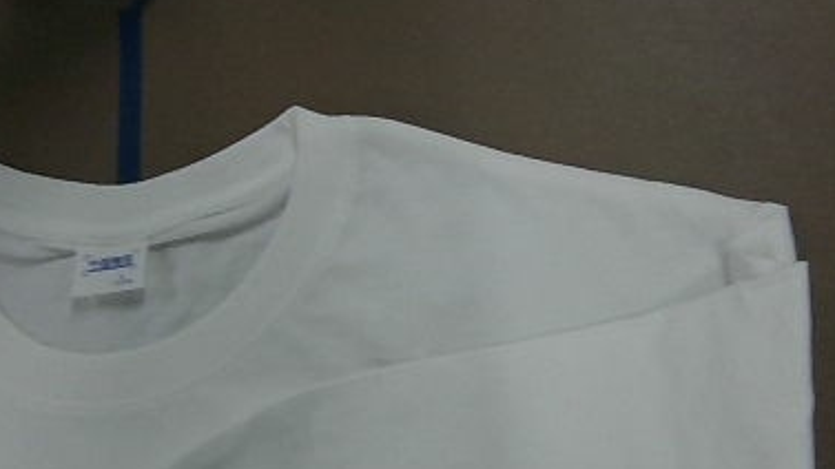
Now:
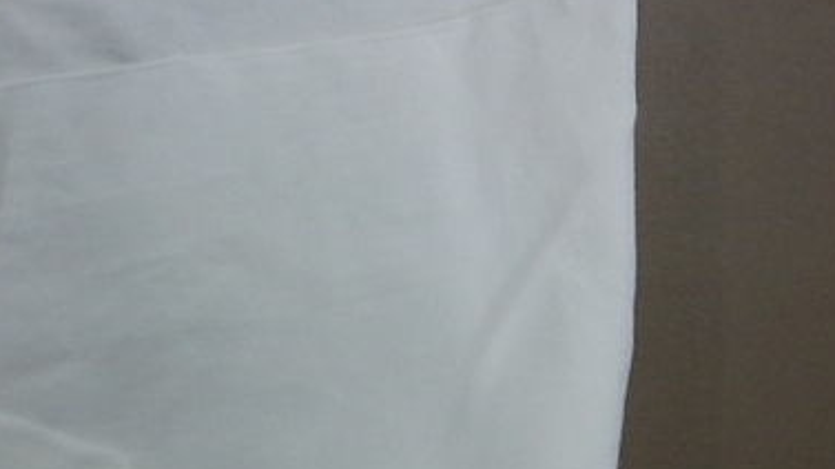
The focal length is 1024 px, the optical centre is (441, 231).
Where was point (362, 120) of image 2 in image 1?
[577, 410]
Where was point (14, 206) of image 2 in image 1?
out of view
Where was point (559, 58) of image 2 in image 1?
[744, 352]
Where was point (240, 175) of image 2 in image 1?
[480, 462]
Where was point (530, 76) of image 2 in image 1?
[719, 368]
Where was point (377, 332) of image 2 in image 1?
out of view
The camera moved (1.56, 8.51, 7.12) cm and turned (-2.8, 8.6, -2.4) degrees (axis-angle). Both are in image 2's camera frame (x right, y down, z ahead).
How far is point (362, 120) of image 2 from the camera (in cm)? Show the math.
Match in image 1: (577, 410)
Lens distortion: small
With the camera's turn undone = (577, 410) rotated by (2.8, -8.6, 2.4) degrees = (416, 360)
Disparity in y = 360 - 120 = 240 px
Pixels from centre = 360 - 231 = 129 px
Depth = (focal length * move down - pixels from centre * move ahead) / disparity = (1024 * 8.51 - 129 * 7.12) / 240 = (8714.24 - 918.48) / 240 = 7795.76 / 240 = 32.5 cm
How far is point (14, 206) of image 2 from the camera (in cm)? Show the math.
Match in image 1: out of view, so can't triangulate
Depth by eye ≈ 31.1 cm
